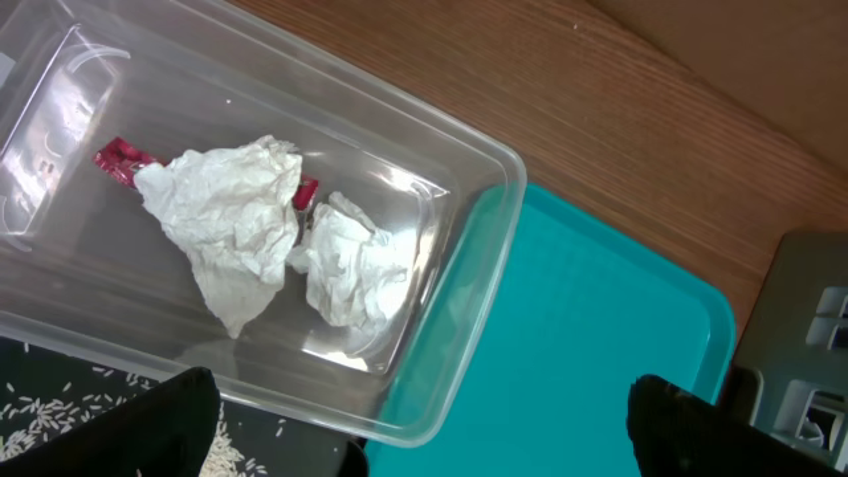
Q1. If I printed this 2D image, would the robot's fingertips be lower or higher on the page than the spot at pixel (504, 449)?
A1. Higher

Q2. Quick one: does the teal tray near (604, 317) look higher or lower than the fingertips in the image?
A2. Higher

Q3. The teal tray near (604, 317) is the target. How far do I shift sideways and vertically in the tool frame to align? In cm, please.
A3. 17 to the right, 17 down

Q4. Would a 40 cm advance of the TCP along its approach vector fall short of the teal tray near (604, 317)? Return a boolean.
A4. False

